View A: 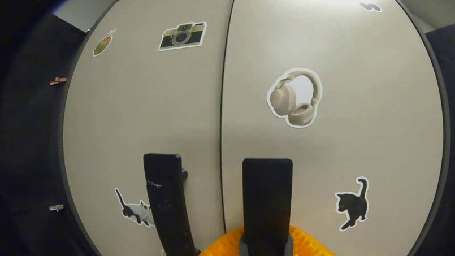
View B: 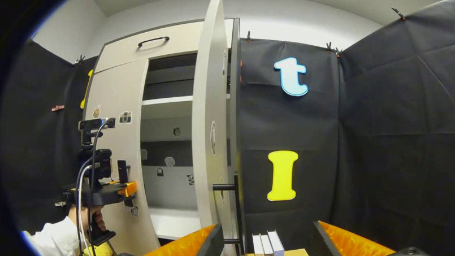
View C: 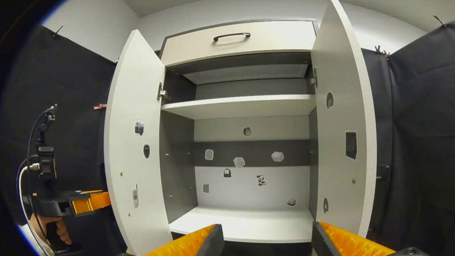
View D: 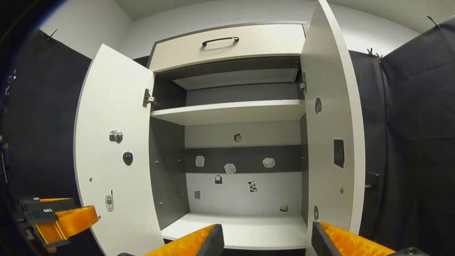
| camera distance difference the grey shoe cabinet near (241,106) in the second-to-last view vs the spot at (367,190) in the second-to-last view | 41.5 cm. |
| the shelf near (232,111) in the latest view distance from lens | 55.4 cm. |
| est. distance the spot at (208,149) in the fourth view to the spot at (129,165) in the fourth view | 40.1 cm. |
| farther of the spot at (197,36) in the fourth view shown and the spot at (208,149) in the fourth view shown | The spot at (208,149) in the fourth view shown. |
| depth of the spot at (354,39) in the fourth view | 94.1 cm. |
